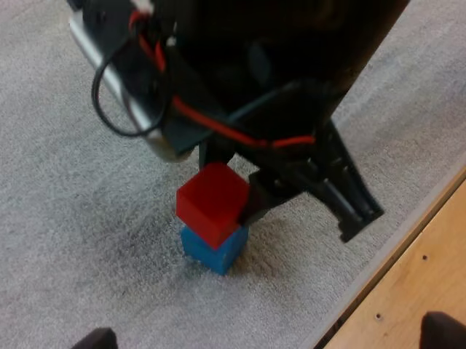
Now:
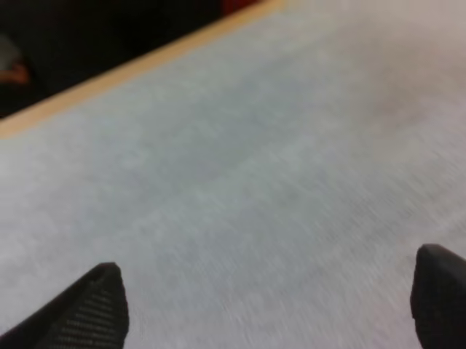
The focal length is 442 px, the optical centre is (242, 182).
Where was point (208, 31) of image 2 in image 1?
out of view
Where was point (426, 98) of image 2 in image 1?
out of view
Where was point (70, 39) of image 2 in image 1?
out of view
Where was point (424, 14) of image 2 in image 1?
out of view
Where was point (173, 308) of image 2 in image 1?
out of view
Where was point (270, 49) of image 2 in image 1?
out of view
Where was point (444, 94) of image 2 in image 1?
out of view
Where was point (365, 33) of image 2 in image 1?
out of view
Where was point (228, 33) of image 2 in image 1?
out of view
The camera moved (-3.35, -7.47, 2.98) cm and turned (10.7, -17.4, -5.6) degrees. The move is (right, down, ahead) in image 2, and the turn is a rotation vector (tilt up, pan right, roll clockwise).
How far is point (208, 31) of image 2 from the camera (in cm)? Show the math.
In image 1: out of view, so can't triangulate
Depth by eye ≈ 68.6 cm
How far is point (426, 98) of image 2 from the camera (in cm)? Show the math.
In image 1: out of view, so can't triangulate
Depth by eye ≈ 52.6 cm
